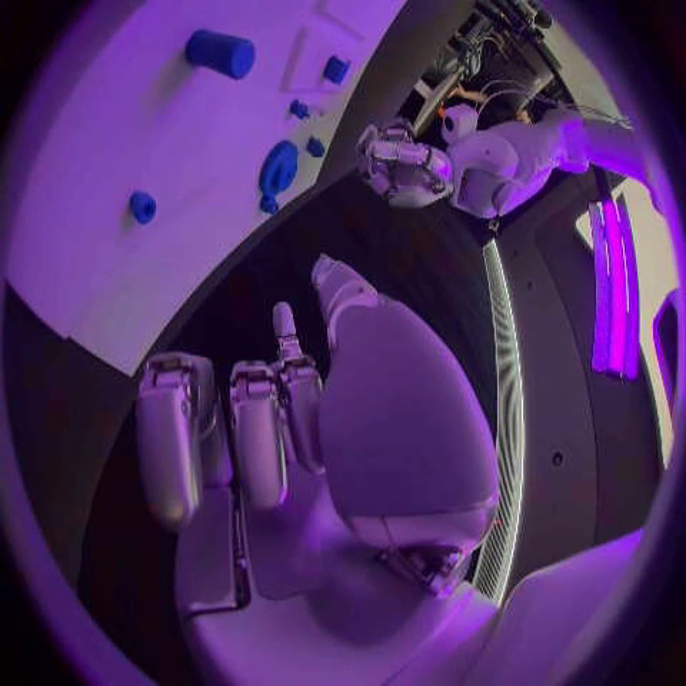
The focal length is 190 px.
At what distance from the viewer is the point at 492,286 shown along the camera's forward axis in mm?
1548

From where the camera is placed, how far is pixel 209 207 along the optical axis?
137 millimetres

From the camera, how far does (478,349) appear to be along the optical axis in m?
1.14

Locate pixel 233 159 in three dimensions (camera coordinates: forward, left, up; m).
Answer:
(0.126, 0.092, 0.129)

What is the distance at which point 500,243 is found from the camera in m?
1.66

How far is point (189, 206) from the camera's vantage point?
0.371ft

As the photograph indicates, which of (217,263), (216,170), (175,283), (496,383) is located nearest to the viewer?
(216,170)

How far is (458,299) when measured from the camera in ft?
3.88

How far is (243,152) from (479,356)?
4.841ft

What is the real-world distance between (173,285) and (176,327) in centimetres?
7.2

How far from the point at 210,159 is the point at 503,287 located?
219.0 centimetres

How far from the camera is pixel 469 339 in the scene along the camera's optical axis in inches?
44.04

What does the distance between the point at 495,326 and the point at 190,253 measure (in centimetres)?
194.7

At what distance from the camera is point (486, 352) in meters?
1.20

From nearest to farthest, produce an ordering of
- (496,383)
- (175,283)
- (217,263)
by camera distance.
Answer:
(175,283) < (217,263) < (496,383)

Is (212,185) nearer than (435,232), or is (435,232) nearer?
(212,185)

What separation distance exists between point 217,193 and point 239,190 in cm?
3.3

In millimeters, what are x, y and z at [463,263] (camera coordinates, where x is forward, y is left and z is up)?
(1423, -1097, 552)

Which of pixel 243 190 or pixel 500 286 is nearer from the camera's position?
pixel 243 190

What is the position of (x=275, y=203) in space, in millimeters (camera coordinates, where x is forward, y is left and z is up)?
(222, 83, 147)

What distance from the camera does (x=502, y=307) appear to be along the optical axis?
4.509 ft

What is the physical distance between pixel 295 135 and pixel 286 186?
5.4 centimetres

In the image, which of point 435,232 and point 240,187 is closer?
point 240,187
